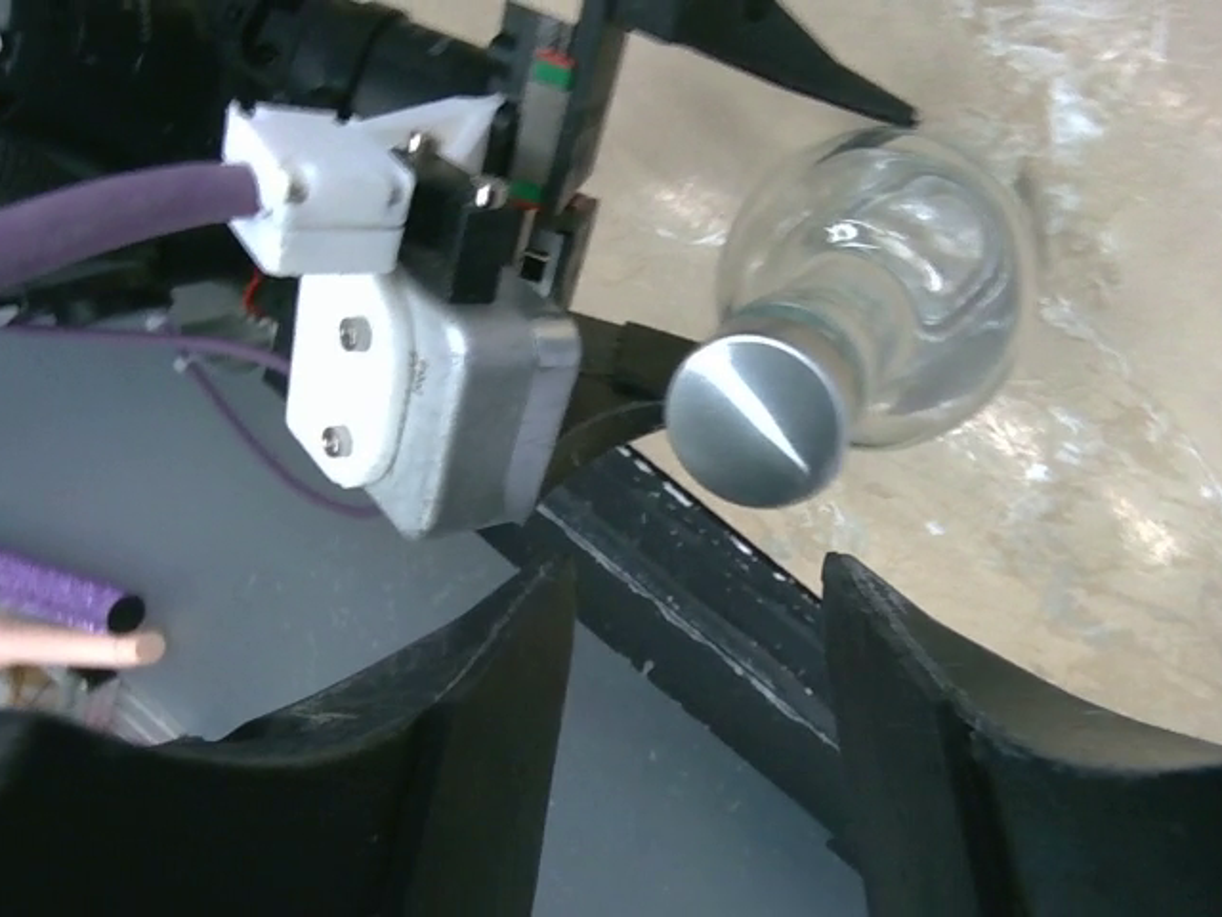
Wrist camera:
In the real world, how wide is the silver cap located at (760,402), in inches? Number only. 1.4
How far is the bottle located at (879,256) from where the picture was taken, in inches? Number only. 8.9
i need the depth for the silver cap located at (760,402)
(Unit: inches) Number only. 6.2
